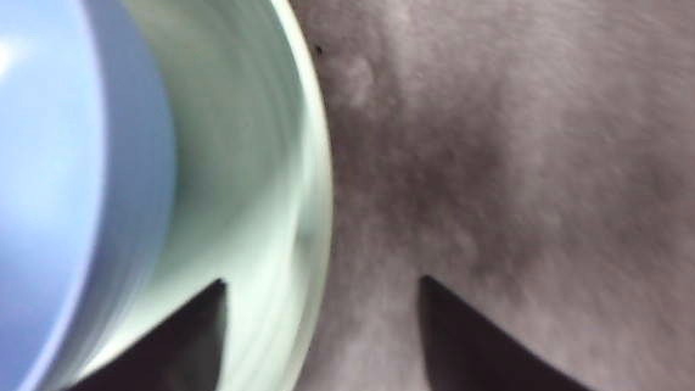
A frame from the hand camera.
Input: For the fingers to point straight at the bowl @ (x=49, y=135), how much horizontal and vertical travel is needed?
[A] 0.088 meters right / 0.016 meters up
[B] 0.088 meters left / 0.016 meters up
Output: B
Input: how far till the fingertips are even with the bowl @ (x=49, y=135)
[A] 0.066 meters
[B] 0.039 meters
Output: A
